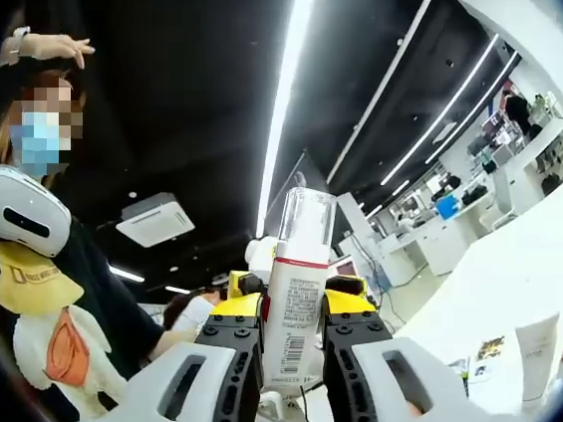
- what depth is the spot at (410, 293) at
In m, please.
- 2.68 m
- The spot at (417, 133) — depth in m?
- 3.85 m
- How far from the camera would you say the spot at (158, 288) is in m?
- 4.58 m
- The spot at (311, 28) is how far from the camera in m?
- 1.43 m
